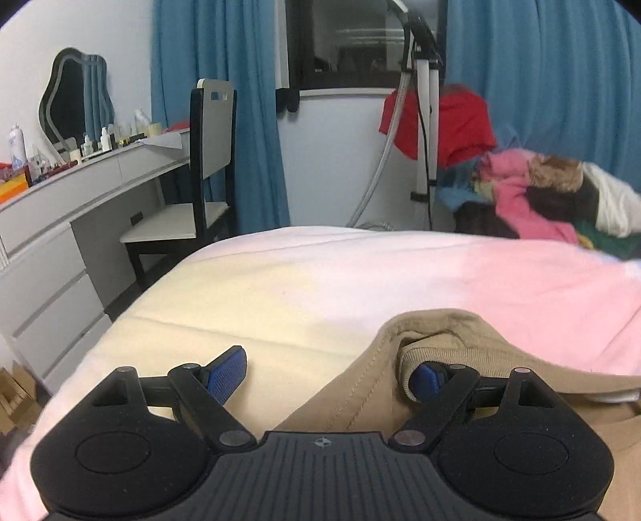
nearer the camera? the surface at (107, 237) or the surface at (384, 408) the surface at (384, 408)
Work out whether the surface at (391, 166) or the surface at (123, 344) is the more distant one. the surface at (391, 166)
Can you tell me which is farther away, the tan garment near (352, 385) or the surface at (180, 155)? the surface at (180, 155)
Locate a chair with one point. (208, 160)
